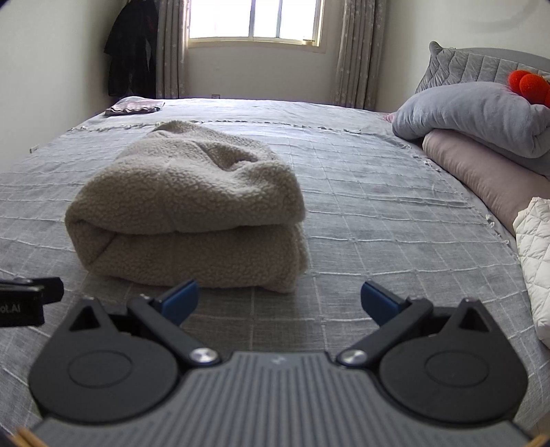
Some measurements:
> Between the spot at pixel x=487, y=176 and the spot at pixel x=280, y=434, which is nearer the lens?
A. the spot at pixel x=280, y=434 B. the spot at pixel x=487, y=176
A
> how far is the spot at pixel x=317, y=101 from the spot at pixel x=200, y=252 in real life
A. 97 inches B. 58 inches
A
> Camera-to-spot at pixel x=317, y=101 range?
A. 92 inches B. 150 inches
A
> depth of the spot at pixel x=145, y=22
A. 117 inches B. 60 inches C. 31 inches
B
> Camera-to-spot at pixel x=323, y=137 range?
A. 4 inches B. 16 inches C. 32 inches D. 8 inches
C
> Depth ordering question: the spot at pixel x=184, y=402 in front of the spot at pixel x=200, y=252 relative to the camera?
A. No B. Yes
B
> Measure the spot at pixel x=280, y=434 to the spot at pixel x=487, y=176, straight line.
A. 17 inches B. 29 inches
B
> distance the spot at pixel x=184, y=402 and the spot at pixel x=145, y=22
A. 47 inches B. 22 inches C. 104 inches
C
